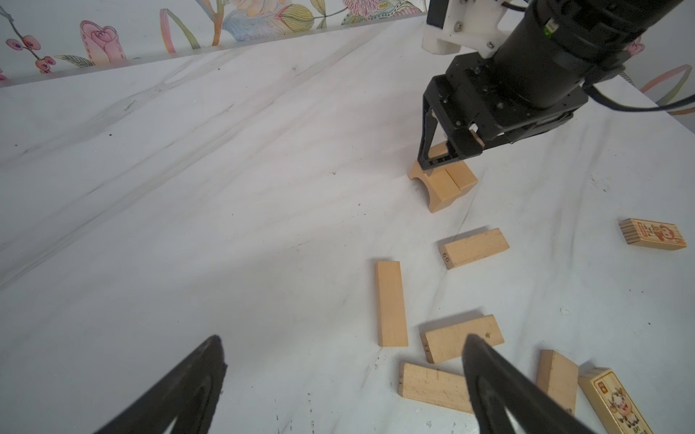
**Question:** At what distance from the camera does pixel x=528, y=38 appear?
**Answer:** 15.6 cm.

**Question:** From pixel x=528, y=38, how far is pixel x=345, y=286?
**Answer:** 23.6 cm.

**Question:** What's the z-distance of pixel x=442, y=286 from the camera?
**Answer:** 26.7 cm.

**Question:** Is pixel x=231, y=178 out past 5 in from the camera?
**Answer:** Yes.

